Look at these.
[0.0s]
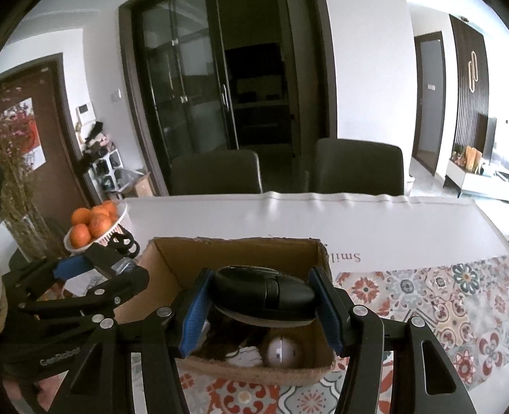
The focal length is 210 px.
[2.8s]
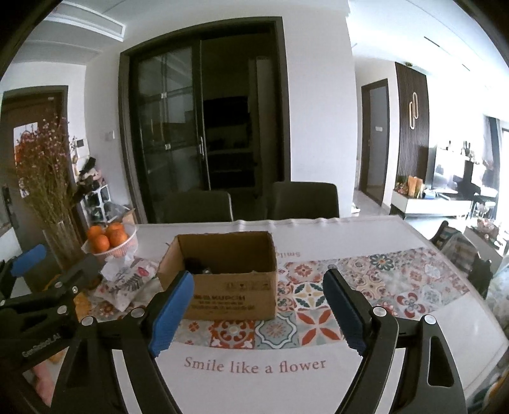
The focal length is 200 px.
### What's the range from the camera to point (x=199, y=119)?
1.51 m

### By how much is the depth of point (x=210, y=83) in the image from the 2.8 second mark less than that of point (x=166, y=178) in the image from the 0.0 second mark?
0.39 m

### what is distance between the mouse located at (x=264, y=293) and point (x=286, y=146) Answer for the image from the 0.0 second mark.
1.63 m

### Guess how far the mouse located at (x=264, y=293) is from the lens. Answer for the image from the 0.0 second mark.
0.09 m

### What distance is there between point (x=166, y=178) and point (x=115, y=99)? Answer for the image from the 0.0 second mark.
0.92 m

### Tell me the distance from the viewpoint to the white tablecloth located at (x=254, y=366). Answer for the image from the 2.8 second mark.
0.30 m

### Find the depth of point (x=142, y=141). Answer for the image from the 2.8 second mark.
1.58 m

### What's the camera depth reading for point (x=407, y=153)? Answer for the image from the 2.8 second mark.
2.12 m

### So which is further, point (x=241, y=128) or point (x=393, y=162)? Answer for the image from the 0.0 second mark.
point (x=241, y=128)

